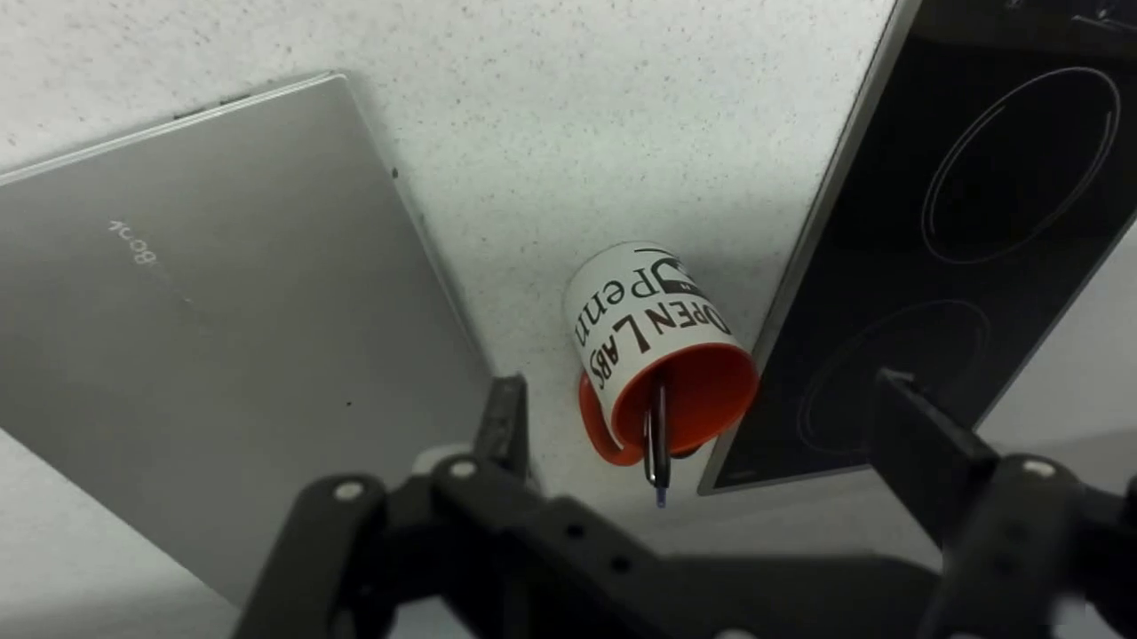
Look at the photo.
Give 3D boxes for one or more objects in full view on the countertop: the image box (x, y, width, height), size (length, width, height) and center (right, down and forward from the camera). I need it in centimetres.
white and orange mug: [564, 241, 195, 225]; [10.0, 9.0, 9.9]; [4.1, 1.9, 38.3] cm

